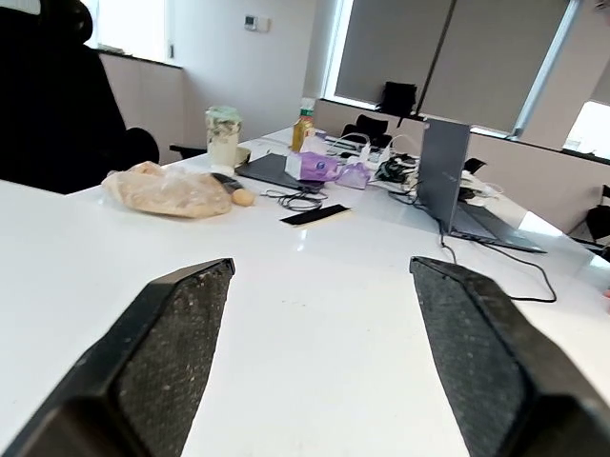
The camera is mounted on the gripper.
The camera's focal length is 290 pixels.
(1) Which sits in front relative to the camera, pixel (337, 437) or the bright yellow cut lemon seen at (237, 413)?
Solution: not in this picture
(2) At which pixel can you see a thin black strip, and how far away, in centimetres?
Solution: (315, 215), 62 cm
